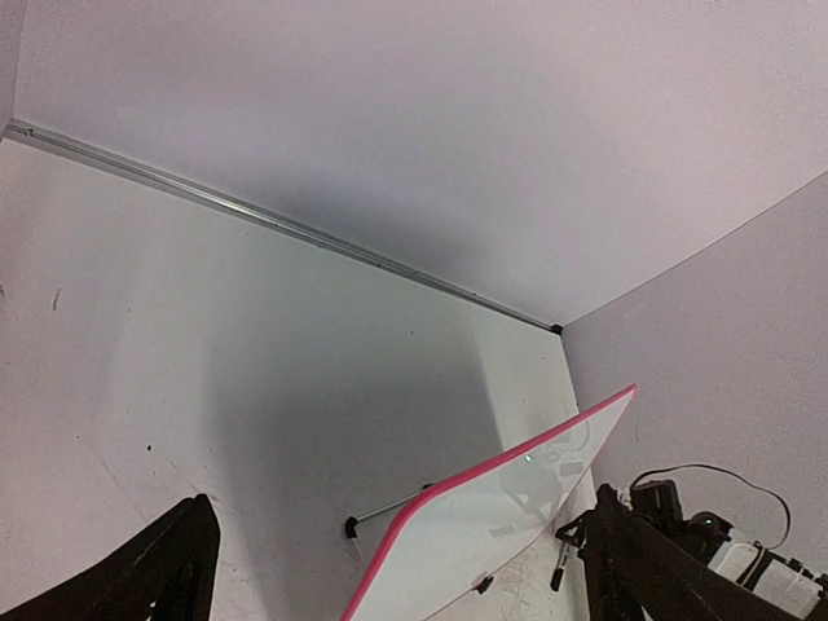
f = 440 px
<question>Robot self-check: advance 10 inches in gripper direction; still short of the whiteboard at (479, 518)? Format: JSON</question>
<answer>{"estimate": false}</answer>
<question>Does reaching the whiteboard at (479, 518) mean moving the hand left or right? Format: JSON</question>
<answer>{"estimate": "right"}</answer>
